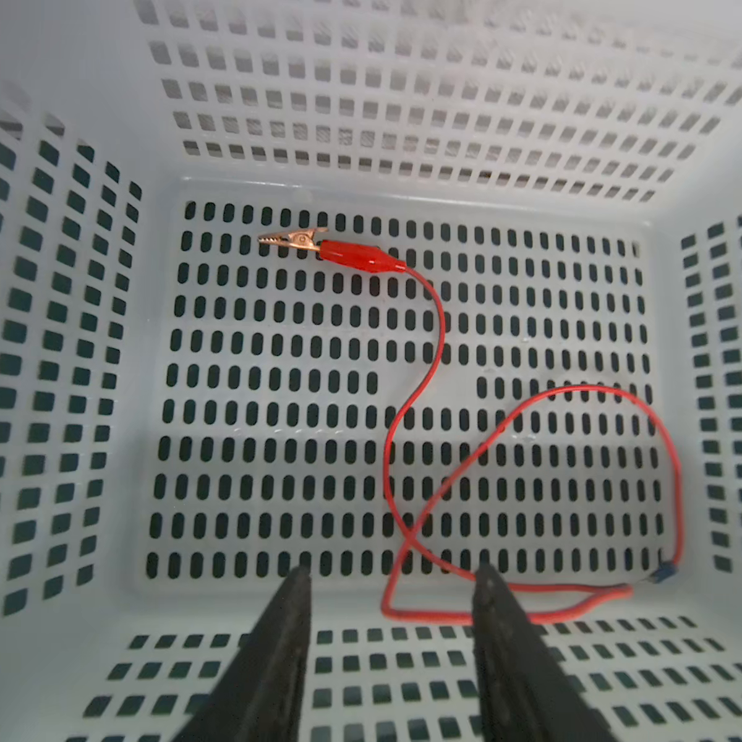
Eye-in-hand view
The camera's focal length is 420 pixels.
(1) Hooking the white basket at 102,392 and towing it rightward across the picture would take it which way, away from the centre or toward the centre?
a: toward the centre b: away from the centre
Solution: a
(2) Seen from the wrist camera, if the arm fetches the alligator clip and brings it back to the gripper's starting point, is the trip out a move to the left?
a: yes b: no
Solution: a
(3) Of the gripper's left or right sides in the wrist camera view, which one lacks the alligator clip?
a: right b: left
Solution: a
